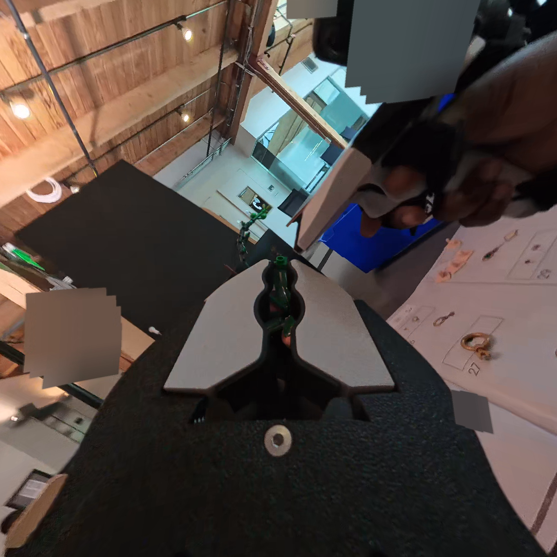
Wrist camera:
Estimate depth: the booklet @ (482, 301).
0.208 m.

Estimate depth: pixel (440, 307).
0.240 m.

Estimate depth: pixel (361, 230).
0.174 m.

